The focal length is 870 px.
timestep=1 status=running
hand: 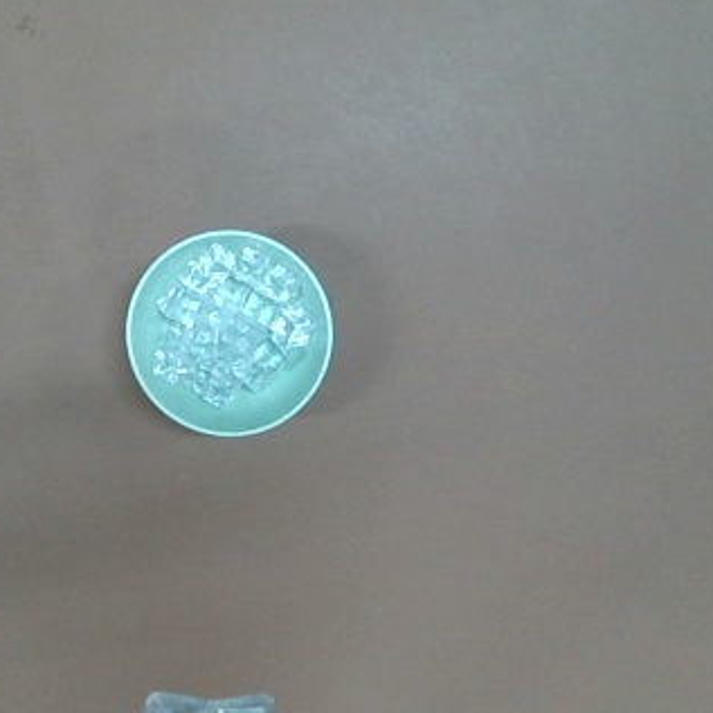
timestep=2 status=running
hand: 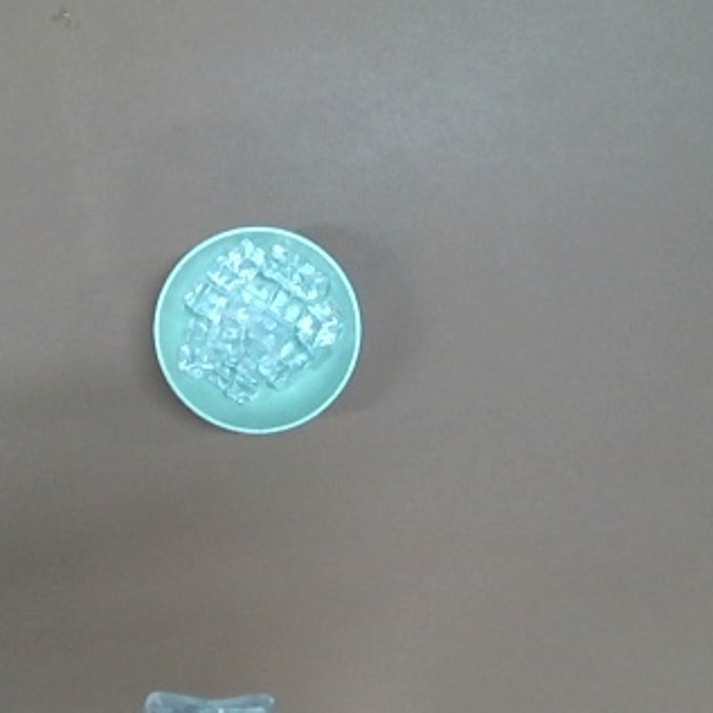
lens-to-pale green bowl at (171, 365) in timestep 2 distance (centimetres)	58.0
